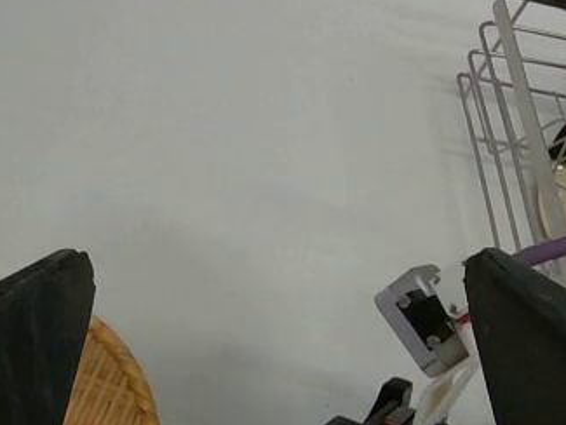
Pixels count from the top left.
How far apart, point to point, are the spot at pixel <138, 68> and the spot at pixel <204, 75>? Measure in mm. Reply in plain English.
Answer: The straight-line distance between the spot at pixel <138, 68> and the spot at pixel <204, 75> is 46 mm.
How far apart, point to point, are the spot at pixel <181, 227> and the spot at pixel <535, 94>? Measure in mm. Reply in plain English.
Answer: The straight-line distance between the spot at pixel <181, 227> and the spot at pixel <535, 94> is 348 mm.
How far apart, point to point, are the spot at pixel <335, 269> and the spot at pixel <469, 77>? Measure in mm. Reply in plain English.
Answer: The straight-line distance between the spot at pixel <335, 269> and the spot at pixel <469, 77> is 230 mm.
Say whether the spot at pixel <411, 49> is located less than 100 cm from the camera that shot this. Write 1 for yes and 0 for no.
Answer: 1
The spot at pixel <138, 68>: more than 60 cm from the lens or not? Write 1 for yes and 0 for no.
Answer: 0
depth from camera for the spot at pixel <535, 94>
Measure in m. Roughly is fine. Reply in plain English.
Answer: Relative to the camera, the spot at pixel <535, 94> sits at a depth of 0.59 m.
